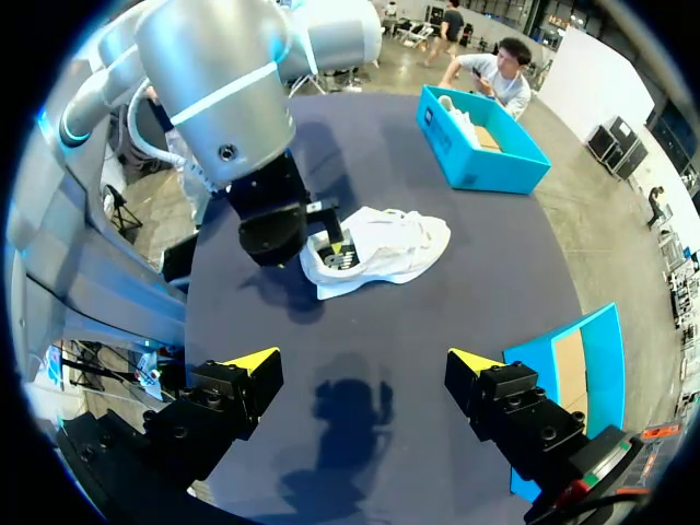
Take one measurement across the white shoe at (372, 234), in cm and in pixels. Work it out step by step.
True size ≈ 12.3 cm
Edge pixels: (367, 207), (382, 279)
Size in pixels = sqrt((382 - 367)^2 + (279 - 207)^2) = 74 px
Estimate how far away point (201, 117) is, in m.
0.101
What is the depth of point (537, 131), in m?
2.325
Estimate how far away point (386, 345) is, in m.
0.386
